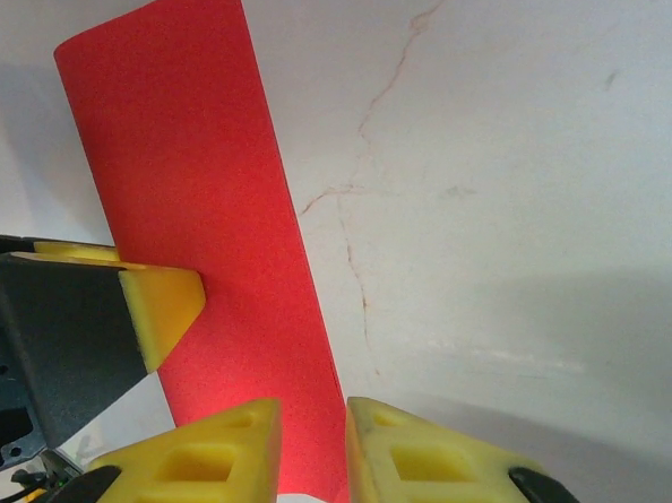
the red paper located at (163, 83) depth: 17.1 centimetres
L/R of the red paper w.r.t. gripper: left
